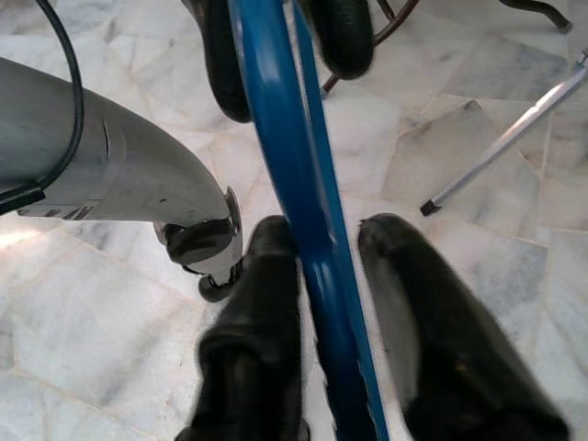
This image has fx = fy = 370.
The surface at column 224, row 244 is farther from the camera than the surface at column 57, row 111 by 20.2 centimetres.
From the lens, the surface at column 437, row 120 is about 88.1 centimetres away.
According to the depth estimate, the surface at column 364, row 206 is 82.7 centimetres from the camera.
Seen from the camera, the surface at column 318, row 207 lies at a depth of 8.2 centimetres.
